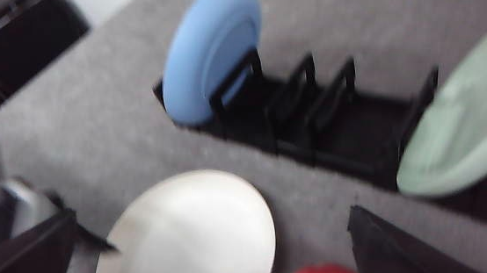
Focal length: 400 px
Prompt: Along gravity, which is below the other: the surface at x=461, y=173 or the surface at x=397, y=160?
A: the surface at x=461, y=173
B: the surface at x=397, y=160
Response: B

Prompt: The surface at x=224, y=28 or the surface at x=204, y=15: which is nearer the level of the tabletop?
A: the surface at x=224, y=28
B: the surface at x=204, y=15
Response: A

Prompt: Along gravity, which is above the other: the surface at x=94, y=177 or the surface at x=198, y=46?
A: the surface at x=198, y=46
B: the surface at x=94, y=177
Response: A

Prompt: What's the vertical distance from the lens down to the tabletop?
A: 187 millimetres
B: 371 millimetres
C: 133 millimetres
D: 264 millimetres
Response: B

